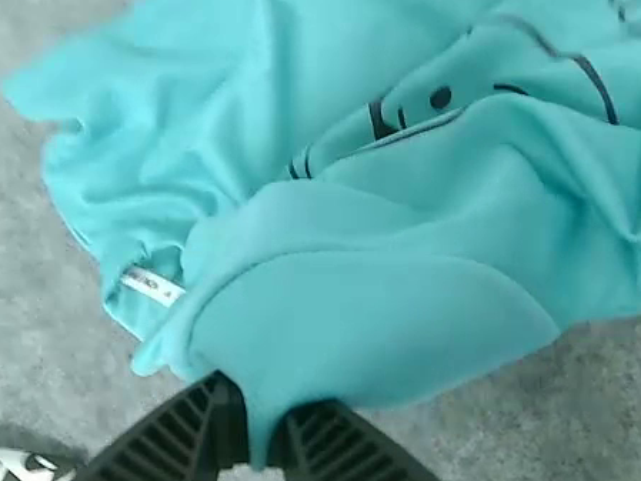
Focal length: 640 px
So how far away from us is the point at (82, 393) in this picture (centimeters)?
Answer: around 30.4 cm
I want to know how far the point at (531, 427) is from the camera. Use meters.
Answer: around 0.276 m
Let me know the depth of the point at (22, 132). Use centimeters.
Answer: around 32.4 cm
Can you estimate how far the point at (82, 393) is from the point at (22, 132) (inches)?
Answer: around 5.3 in
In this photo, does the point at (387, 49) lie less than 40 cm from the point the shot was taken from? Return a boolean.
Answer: true
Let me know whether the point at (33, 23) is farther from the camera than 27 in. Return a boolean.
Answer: false
